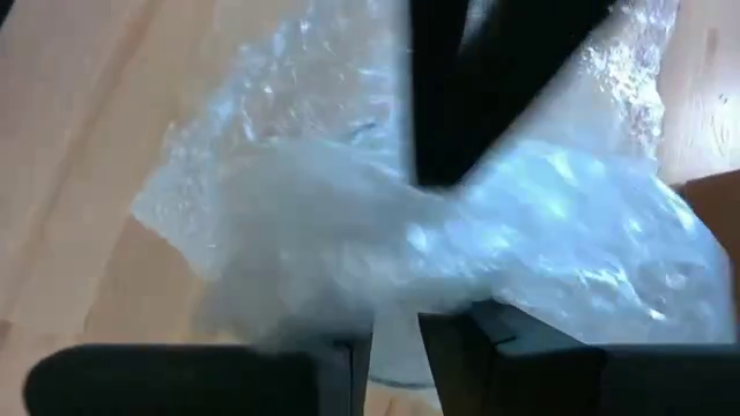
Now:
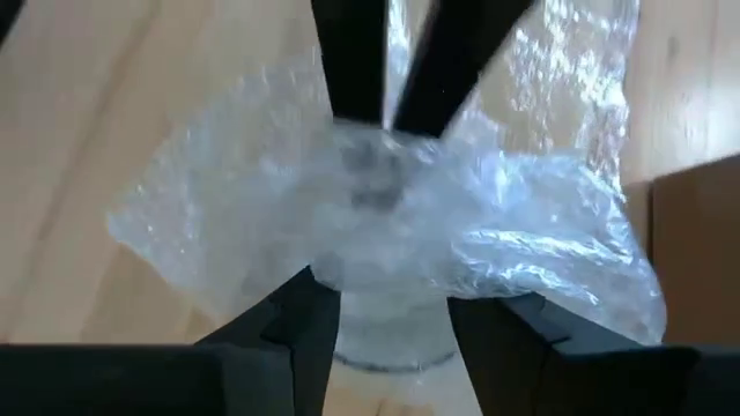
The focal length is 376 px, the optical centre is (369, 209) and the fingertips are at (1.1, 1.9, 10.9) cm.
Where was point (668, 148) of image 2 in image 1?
[700, 152]
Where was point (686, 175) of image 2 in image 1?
[720, 180]
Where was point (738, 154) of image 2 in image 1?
out of view
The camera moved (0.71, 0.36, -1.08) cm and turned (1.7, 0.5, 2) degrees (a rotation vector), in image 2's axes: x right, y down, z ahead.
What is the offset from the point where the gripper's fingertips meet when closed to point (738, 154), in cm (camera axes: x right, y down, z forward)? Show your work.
In image 1: out of view, so can't triangulate
Depth by eye ≈ 21.4 cm
Right of the camera ≈ 21.2 cm
Down from the camera ≈ -3.2 cm
From the fingertips = (right, down, depth) - fingertips = (21.2, -3.2, 21.4) - (1.1, 1.9, 10.9) = (20.1, -5.1, 10.5) cm
Would the fingertips close on that exact spot? no
